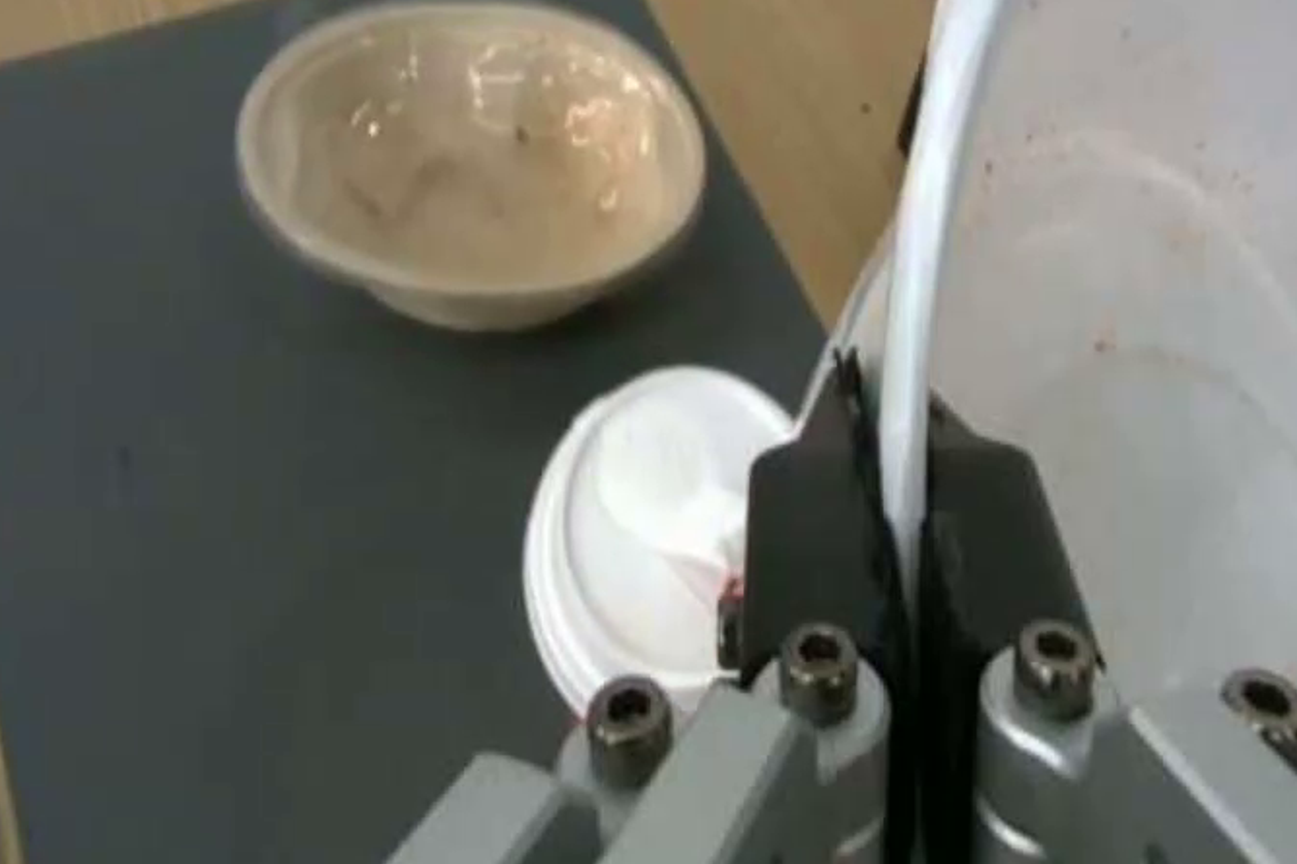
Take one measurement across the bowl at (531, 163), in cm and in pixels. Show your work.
Real size ≈ 21.5 cm
Edge pixels: (239, 163), (703, 163)
Size in the image = 703 - 239 = 464 px
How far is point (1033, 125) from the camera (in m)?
0.187
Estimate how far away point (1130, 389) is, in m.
0.203
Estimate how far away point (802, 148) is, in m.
0.604
